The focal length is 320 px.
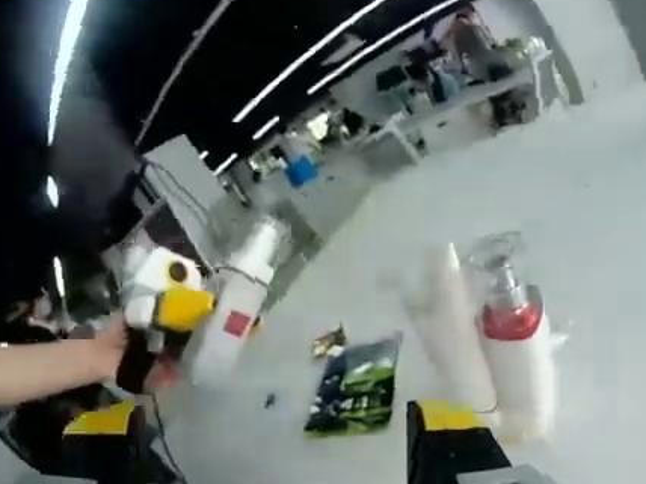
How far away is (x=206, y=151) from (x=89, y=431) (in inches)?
239.67

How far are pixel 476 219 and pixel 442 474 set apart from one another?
584 mm

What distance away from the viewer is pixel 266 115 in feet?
18.72

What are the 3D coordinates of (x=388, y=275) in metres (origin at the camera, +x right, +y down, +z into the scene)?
(0.125, 0.061, 0.595)

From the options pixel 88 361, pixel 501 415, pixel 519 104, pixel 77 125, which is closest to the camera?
pixel 501 415

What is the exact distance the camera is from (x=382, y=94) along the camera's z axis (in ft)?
17.04

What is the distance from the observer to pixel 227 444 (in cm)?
39.1

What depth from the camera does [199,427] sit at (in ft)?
1.53

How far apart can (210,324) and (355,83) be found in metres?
5.88

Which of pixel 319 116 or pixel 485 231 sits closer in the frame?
pixel 485 231

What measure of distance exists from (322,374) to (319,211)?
9.149 feet

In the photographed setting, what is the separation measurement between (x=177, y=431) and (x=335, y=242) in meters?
0.69

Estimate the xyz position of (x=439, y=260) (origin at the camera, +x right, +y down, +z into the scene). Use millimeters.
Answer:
(67, 9, 175)

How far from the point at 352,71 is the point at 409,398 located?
19.128 ft

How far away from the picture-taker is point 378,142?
203.9 centimetres

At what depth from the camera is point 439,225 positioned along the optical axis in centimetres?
64.2

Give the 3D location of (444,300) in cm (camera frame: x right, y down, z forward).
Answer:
(7.5, 3.4, 18.4)

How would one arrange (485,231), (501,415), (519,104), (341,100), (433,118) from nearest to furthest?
(501,415)
(485,231)
(433,118)
(519,104)
(341,100)

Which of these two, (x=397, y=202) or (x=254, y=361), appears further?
(x=397, y=202)

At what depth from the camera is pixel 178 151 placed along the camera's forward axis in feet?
15.33

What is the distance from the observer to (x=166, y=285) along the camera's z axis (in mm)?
281

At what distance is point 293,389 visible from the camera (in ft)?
1.45

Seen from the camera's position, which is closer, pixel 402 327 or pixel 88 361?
pixel 88 361
